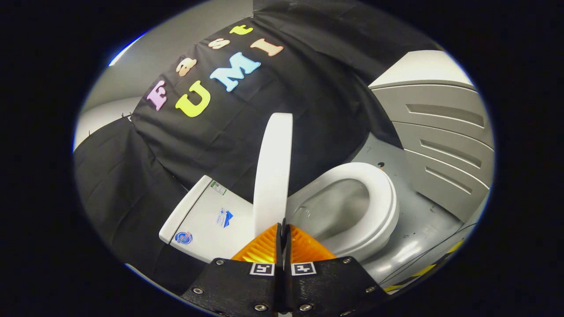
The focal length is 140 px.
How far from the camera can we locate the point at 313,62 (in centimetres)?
91.0

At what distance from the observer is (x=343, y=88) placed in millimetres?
983

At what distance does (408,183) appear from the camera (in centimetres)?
56.3

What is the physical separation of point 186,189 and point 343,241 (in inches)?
47.21

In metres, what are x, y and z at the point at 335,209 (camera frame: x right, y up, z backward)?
(0.166, -0.175, -0.448)

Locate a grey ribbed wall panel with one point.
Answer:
(445,136)

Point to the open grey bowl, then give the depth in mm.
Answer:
(335,207), 454 mm

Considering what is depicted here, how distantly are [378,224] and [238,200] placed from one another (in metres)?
0.481

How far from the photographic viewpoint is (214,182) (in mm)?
518

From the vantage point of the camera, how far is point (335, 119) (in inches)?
42.84

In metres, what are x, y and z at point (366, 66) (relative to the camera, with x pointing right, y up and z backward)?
(0.509, 0.719, -0.604)

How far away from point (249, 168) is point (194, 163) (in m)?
0.476

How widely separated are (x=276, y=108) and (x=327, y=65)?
622mm

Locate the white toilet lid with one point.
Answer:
(273, 171)

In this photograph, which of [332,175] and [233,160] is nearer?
[332,175]

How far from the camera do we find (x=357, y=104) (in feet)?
3.419

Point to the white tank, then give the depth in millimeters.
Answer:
[207, 220], 364 millimeters

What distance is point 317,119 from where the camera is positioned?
3.506 ft

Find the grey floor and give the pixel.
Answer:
(414, 229)

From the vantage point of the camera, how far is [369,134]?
3.850 feet

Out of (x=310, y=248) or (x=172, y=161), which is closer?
(x=310, y=248)

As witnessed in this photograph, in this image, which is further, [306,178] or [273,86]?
[306,178]

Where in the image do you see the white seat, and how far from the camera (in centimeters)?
(379, 193), 27.8 centimeters
